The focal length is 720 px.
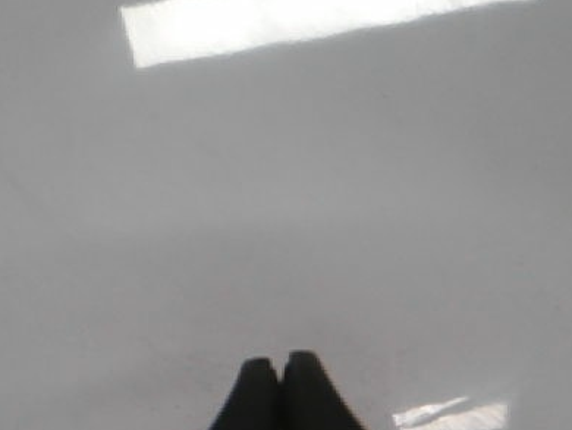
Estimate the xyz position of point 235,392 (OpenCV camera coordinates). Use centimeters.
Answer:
(-0.7, 2.4, 9.9)

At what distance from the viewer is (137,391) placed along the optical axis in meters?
0.19

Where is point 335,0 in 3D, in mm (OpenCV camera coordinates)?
(14, -62, 208)

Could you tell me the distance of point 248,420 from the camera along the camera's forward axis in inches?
3.58

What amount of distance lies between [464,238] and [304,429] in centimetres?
11.9

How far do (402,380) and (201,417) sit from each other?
0.176 feet

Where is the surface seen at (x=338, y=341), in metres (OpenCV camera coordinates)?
(0.014, 0.034, 0.192)

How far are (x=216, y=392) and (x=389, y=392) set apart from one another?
0.05m

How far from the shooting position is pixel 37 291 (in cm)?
19.3

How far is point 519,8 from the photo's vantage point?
20.7 cm

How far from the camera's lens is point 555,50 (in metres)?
0.20

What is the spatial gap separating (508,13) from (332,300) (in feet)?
0.32

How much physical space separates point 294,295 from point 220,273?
2.1 cm

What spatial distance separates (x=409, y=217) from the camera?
197 millimetres

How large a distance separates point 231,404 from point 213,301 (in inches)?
3.88

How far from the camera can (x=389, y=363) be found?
19.1 cm

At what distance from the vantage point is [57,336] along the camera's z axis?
0.19 metres

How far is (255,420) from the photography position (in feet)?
0.30
